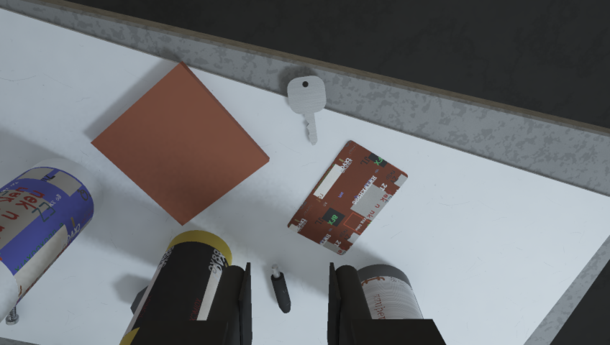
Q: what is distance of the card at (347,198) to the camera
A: 11 inches
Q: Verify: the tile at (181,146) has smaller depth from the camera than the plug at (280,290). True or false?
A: true
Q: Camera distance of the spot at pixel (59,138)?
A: 11 inches
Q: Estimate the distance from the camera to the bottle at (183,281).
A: 10 inches
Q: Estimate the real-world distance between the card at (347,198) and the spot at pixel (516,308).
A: 8 inches
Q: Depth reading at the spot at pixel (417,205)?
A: 12 inches
